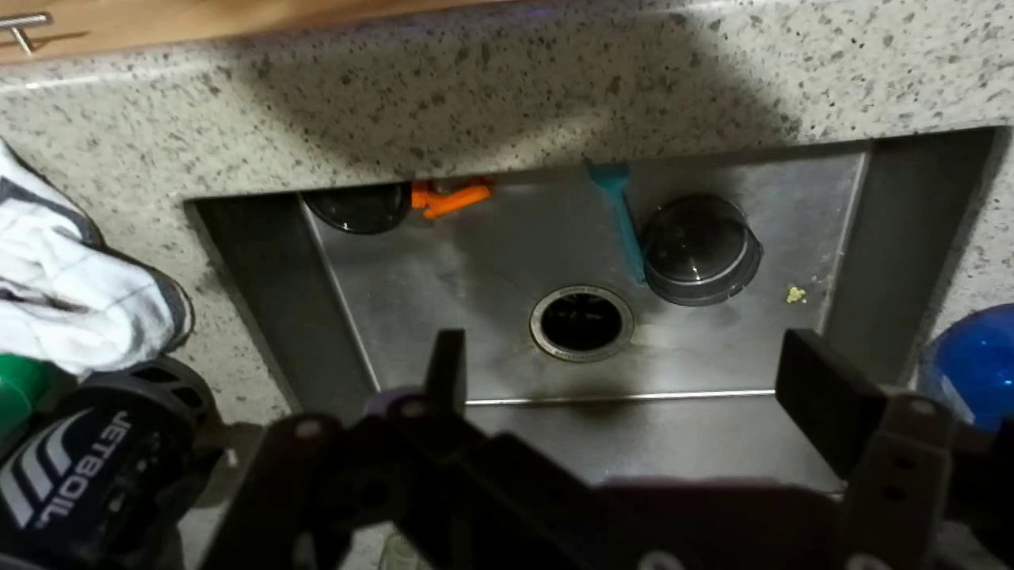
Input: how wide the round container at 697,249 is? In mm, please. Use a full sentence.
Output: The width of the round container at 697,249 is 105 mm.
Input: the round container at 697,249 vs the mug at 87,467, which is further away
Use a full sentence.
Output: Of the round container at 697,249 and the mug at 87,467, the more remote from the camera is the round container.
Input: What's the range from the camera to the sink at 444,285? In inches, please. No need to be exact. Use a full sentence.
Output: Seen from the camera, the sink at 444,285 lies at a depth of 25 in.
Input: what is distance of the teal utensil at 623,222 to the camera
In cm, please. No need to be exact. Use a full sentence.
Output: The z-distance from the camera to the teal utensil at 623,222 is 56 cm.
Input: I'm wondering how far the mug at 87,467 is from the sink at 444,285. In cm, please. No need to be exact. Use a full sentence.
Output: Measured point to point, the sink at 444,285 and the mug at 87,467 are 34 cm apart.
